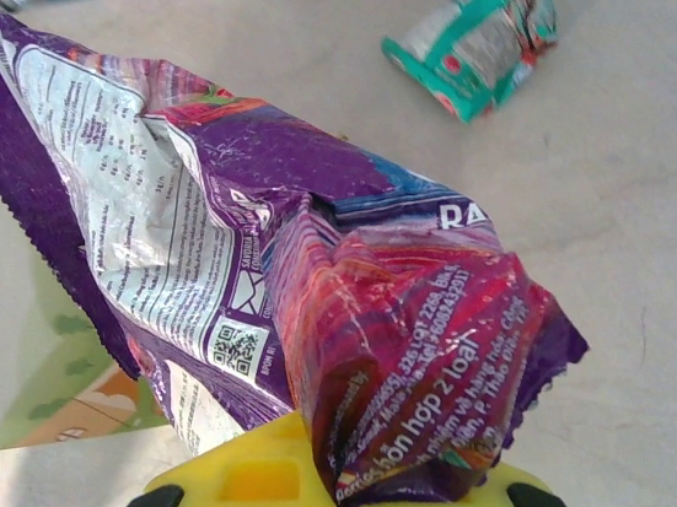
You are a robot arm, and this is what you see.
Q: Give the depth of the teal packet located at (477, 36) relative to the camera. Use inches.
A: 15.9
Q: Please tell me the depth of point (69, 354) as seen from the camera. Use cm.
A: 30.3
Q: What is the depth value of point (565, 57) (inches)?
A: 16.4
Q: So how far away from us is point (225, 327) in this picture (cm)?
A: 9.9
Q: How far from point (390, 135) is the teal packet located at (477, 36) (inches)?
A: 4.4
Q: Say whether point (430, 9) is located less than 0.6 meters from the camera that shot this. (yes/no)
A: yes
